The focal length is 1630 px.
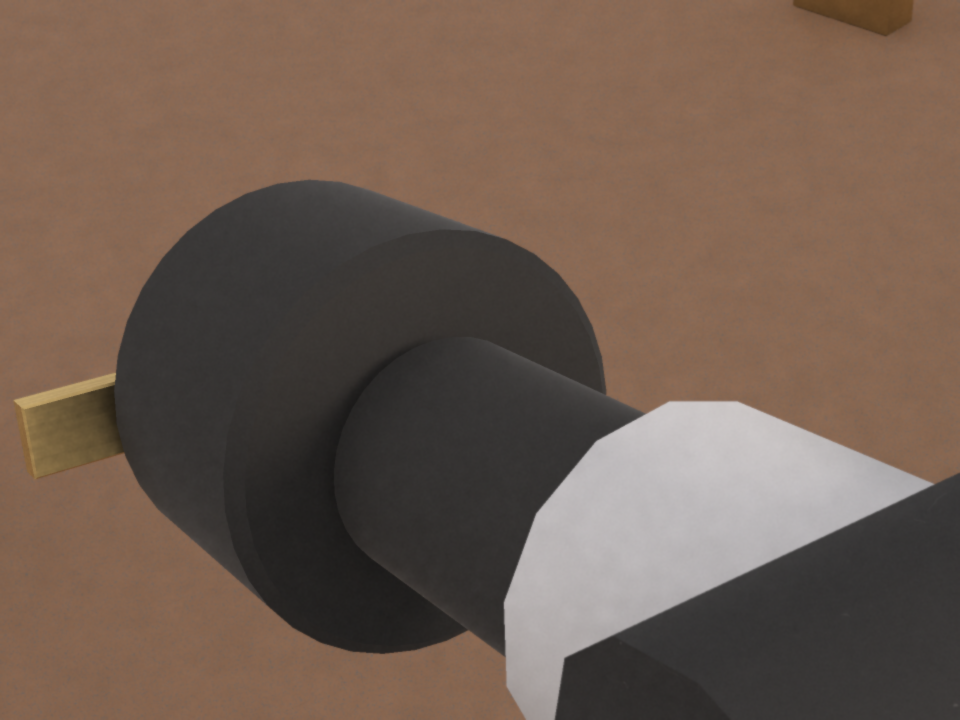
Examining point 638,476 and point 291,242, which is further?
point 291,242

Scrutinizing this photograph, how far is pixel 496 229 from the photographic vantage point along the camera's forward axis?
2557 mm

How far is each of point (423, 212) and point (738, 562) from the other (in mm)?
133

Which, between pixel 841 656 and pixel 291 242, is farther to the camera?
pixel 291 242

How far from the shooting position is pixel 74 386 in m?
0.335

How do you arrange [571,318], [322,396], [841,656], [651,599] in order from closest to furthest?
[841,656] < [651,599] < [322,396] < [571,318]

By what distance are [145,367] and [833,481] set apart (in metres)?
0.155

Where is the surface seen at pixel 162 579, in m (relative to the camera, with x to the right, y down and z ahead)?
(-0.385, 0.266, 1.976)

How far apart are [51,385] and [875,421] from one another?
3.736 ft

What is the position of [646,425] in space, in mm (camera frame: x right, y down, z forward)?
(24, 10, 237)

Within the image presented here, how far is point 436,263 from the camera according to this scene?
11.73 inches

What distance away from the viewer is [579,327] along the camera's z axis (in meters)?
0.320

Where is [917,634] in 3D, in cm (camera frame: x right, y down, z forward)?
(4.5, 2.8, 16.7)

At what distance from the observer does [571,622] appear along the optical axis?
22.3 centimetres

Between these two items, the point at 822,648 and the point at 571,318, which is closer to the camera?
the point at 822,648

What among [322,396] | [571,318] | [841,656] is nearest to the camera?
[841,656]

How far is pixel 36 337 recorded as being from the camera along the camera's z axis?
2.407 m

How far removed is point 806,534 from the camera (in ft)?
0.668

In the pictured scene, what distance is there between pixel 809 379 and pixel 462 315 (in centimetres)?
194.8

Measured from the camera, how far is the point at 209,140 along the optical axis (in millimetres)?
2855

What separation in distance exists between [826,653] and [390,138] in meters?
2.688

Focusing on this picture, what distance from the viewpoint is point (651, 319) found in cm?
233.5

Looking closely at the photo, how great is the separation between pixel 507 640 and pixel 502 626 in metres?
0.016
